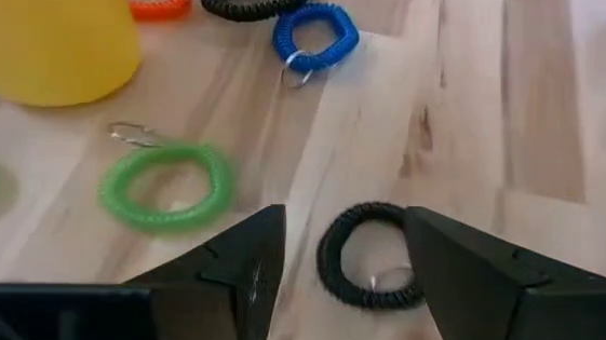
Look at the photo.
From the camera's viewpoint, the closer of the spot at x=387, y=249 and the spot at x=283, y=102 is the spot at x=387, y=249.
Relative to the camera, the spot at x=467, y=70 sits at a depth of nine inches.
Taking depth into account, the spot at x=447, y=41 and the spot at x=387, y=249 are six inches apart.
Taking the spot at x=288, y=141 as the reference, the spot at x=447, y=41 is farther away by two inches.
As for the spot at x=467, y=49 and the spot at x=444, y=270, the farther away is the spot at x=467, y=49.
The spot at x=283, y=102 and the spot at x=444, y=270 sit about six inches from each other.
